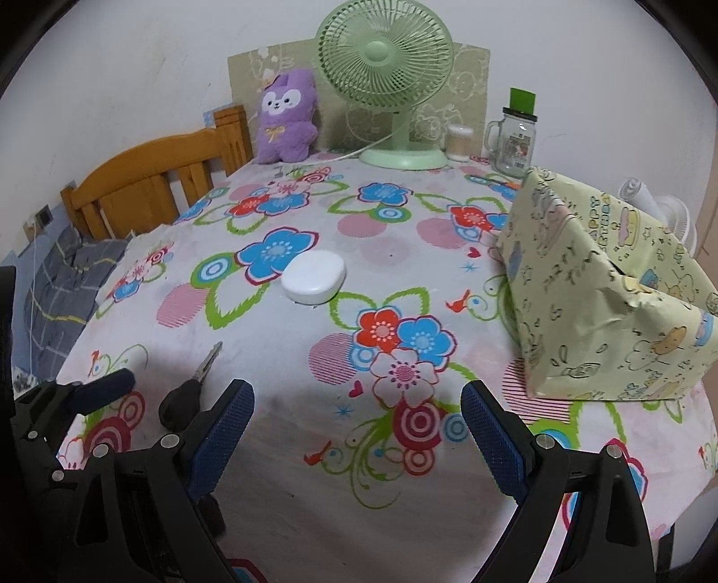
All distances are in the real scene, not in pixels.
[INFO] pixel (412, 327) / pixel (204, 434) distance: 148 mm
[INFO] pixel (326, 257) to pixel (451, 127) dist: 457 mm
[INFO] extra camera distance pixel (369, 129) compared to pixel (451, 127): 80 mm
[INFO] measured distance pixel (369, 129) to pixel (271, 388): 595 mm
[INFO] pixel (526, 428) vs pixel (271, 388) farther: pixel (271, 388)
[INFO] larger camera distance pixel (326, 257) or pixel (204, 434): pixel (326, 257)
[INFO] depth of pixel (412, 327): 189 mm
